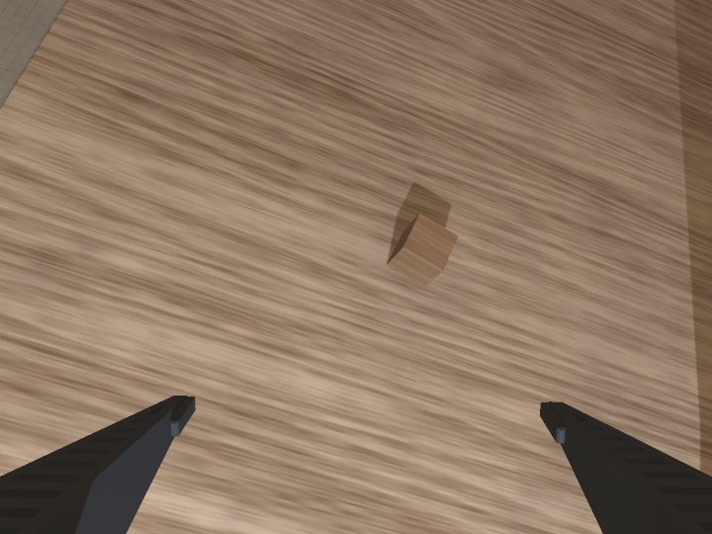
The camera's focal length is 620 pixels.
Q1. Which one is more in the foreground, the cube @ (422, 250) or pixel (378, 13)?
A) pixel (378, 13) B) the cube @ (422, 250)
A1. B

Q2. i need the depth for pixel (667, 108)
A) 57.9 cm B) 98.1 cm C) 166.1 cm
A2. A

Q3. depth from camera for pixel (130, 294)
A) 24.2 cm B) 82.9 cm C) 55.0 cm D) 36.5 cm
A3. D

Q4. Need to know the nearer one: pixel (295, 128) or pixel (139, 520).
A) pixel (295, 128) B) pixel (139, 520)
A4. B

Q5. distance camera pixel (466, 495)
A) 38.3 cm B) 57.3 cm
A5. A

